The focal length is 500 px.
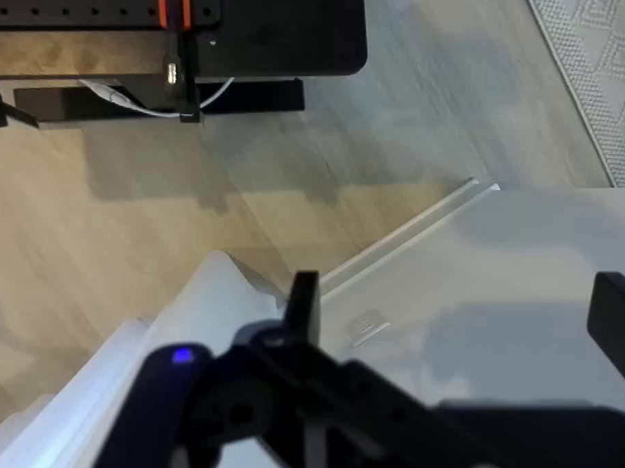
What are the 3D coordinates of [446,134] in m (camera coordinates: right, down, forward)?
(0.364, -0.271, 1.341)

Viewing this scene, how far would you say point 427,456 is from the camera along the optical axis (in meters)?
0.071

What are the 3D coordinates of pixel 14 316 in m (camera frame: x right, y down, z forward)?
(-0.703, 0.197, 1.264)

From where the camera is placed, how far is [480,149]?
135.3 centimetres

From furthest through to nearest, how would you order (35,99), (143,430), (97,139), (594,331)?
(97,139), (35,99), (594,331), (143,430)

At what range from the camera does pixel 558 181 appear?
1.374m

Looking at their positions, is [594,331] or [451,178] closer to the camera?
[594,331]

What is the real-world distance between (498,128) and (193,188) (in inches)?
32.73

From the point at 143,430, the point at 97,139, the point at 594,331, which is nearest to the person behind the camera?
the point at 143,430

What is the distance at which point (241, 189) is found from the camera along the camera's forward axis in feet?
4.247

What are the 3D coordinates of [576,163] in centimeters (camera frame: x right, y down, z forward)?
(75.3, -20.2, 137.6)

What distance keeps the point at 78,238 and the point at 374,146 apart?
0.764m

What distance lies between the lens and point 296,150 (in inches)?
51.31

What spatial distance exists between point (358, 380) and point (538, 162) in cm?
144.2

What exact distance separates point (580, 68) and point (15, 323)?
1.558 meters

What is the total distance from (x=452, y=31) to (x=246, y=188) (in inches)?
27.21

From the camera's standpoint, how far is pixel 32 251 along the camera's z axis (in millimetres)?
1258

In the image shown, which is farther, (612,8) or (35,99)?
(612,8)

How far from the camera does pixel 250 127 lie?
1288 millimetres

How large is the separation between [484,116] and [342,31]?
2.924 ft

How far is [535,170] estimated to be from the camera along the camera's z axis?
1.371m

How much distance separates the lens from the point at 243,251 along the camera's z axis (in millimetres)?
1303
